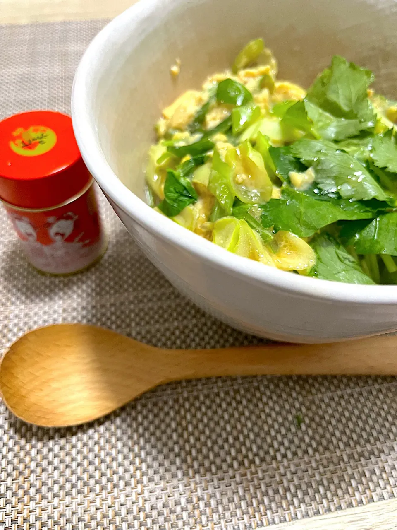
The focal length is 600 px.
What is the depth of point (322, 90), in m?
0.289
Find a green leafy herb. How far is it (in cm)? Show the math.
Location: (309, 212)
Edge pixels: (262, 213), (375, 211)
Span in the image = √((375 − 262)² + (213 − 211)²) = 113 px
Physical span ≈ 4.5 cm
Distance = focal length × physical span ÷ span in the image = 600 × 4.5 ÷ 113 = 23.9 cm
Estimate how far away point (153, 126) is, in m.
0.295
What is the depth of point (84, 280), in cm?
29.1
